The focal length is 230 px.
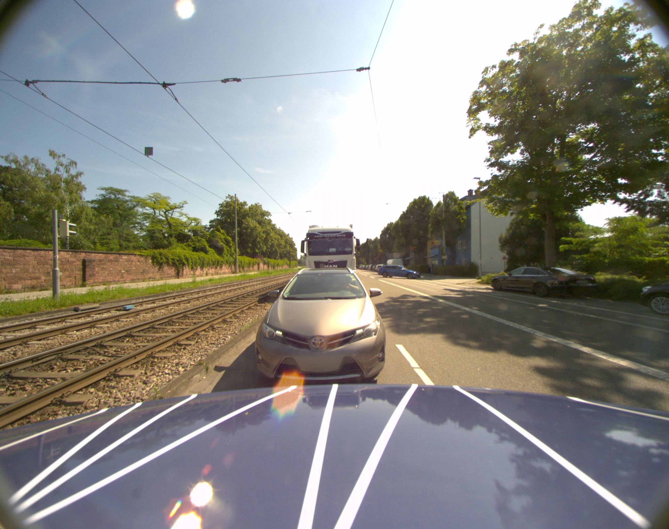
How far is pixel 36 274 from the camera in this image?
1133cm

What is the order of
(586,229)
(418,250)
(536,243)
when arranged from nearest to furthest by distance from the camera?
(586,229)
(536,243)
(418,250)

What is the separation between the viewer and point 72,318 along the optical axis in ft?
22.7

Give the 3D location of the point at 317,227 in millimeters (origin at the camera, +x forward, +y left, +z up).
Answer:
(12856, 1017, 2162)

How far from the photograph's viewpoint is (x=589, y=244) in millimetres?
15223

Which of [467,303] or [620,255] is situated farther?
[620,255]

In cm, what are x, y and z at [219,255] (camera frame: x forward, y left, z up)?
(2990, 1476, 150)

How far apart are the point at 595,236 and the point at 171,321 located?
80.1 feet

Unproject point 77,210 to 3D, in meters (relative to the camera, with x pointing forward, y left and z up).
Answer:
(25.72, 28.30, 6.13)

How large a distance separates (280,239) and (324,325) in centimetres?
7234

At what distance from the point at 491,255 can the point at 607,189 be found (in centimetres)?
2003

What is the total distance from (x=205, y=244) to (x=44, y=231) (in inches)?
604

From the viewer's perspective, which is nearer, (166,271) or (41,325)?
(41,325)

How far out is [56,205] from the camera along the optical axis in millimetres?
23892

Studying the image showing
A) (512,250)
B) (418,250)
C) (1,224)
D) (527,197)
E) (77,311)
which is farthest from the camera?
(418,250)

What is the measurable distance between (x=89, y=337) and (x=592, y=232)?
2522 cm

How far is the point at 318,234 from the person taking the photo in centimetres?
1146

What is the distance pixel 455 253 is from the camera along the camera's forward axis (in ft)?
116

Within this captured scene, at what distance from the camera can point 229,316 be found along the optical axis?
715 centimetres

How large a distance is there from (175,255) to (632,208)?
4291 cm

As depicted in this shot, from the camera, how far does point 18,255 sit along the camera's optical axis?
1073 centimetres

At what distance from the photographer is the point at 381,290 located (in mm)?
13969

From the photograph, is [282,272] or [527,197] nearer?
[527,197]
